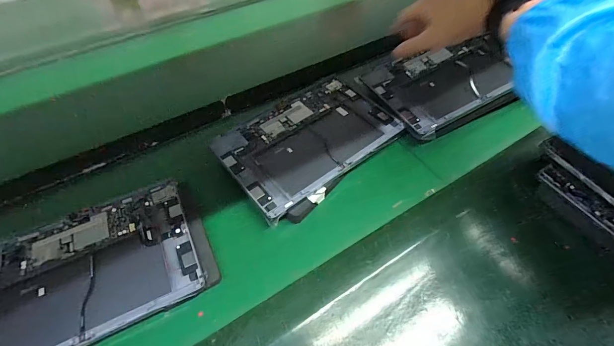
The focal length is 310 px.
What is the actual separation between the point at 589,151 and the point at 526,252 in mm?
161

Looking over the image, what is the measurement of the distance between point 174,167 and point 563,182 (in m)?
0.532

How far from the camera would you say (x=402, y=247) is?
1.247 feet

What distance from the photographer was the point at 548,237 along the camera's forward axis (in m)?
0.398

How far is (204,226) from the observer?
1.304ft

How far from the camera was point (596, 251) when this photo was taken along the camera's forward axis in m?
0.386

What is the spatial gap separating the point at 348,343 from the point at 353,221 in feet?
0.518

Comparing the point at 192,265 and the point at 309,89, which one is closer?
the point at 192,265

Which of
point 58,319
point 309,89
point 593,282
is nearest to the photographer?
point 58,319

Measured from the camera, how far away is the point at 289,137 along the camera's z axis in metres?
0.469

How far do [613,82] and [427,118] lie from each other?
0.767 feet

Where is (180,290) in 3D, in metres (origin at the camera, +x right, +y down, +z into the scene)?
(-0.139, 0.129, 0.344)

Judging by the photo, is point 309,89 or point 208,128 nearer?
point 208,128

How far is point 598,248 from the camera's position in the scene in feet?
1.269

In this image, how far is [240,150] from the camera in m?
0.447

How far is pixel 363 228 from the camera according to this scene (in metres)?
0.433

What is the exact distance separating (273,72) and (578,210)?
0.596 meters

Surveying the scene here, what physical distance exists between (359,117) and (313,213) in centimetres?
17.6

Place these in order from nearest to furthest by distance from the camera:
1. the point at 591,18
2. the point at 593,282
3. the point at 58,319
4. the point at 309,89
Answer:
the point at 591,18, the point at 58,319, the point at 593,282, the point at 309,89

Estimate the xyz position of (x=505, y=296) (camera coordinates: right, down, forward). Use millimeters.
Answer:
(224, 139, 353)

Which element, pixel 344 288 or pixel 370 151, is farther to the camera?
pixel 370 151

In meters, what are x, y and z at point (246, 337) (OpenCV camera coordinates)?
(-0.062, 0.167, 0.318)

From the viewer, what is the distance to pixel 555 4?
0.944 feet
